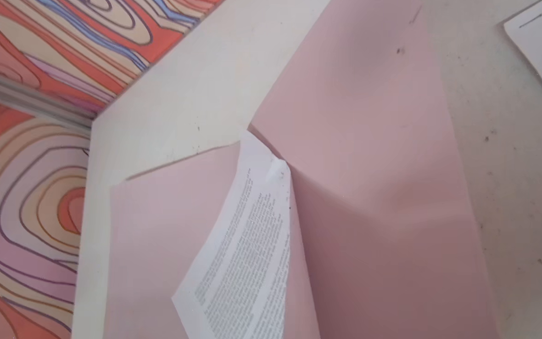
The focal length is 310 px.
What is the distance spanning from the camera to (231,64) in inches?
15.88

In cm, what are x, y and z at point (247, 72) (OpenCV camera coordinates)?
(-2.8, -10.6, 37.9)

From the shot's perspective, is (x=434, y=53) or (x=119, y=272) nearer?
(x=434, y=53)

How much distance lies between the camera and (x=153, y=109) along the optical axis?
20.00 inches

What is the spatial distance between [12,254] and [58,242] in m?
0.071

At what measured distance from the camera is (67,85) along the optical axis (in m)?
0.630

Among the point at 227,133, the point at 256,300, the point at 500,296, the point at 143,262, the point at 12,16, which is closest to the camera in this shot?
the point at 500,296

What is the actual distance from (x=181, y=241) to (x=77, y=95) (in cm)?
45.2

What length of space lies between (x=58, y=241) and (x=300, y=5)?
58.3 cm

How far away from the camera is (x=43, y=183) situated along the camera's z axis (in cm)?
60.9

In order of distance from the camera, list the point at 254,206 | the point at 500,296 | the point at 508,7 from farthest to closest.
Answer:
the point at 254,206
the point at 508,7
the point at 500,296

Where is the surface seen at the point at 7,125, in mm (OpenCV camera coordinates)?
(-490, -75, 596)

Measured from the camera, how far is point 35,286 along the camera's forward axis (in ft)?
1.785

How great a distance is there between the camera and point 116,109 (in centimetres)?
60.3

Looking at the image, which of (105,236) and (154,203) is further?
(105,236)

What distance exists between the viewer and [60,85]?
2.063ft

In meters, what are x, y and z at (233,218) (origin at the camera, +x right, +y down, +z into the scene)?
(-0.040, 0.051, 0.330)

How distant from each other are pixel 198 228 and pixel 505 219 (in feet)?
0.964

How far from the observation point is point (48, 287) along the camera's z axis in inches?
21.97

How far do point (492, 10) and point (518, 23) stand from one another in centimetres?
2.1

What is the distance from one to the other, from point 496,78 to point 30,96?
749 mm

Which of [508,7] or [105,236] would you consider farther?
[105,236]

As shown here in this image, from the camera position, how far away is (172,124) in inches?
18.13
